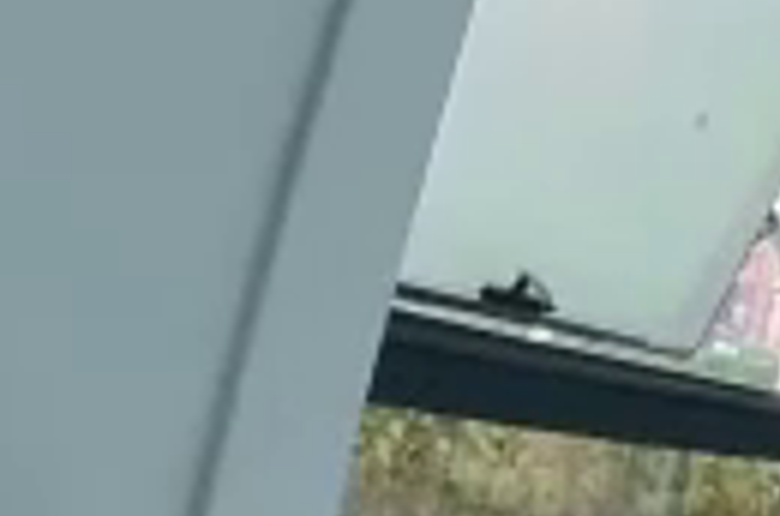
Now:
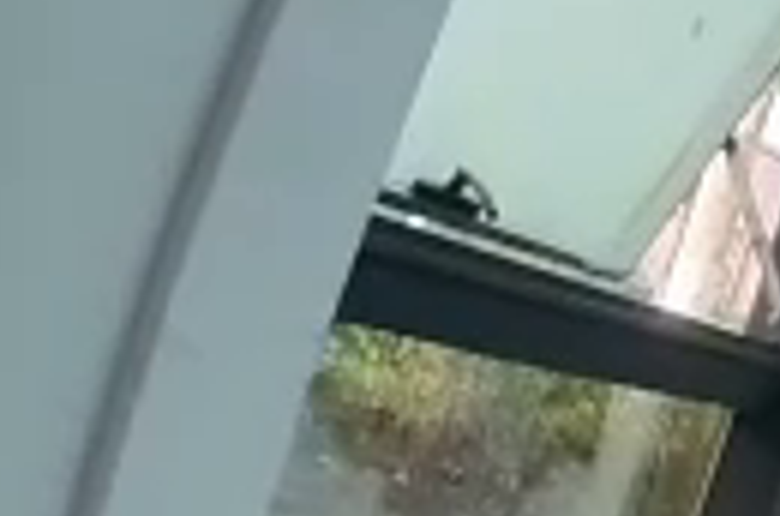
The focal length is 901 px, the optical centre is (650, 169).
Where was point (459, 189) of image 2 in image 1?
[523, 290]
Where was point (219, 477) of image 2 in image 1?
out of view
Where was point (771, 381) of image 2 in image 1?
out of view
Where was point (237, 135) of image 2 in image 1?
[277, 260]
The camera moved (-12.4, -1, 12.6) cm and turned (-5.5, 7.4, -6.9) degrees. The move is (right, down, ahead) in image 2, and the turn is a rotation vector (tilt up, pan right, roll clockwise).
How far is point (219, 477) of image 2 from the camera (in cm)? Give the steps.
Same point in image 1: out of view, so can't triangulate
Estimated depth ≈ 44.1 cm
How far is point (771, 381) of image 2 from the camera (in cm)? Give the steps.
Same point in image 1: out of view, so can't triangulate
Estimated depth ≈ 127.7 cm
